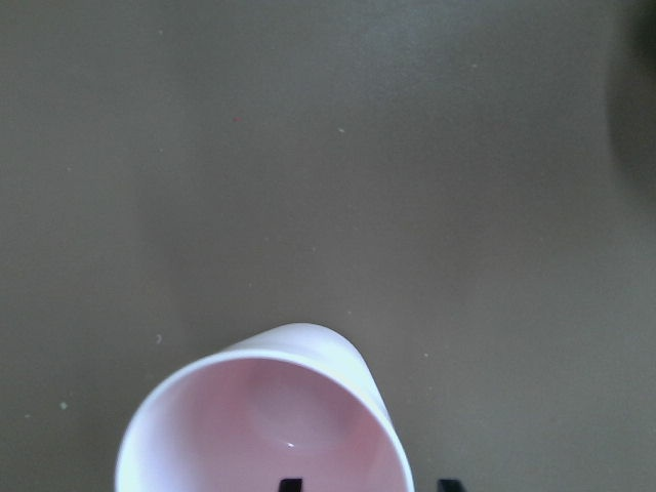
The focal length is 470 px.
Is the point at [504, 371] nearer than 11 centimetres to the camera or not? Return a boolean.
False
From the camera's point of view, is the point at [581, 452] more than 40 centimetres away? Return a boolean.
False
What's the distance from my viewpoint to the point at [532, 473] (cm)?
19.6
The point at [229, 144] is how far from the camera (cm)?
20.1
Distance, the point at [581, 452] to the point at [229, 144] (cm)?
19.5
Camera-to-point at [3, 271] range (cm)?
21.3
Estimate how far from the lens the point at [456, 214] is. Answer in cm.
19.5
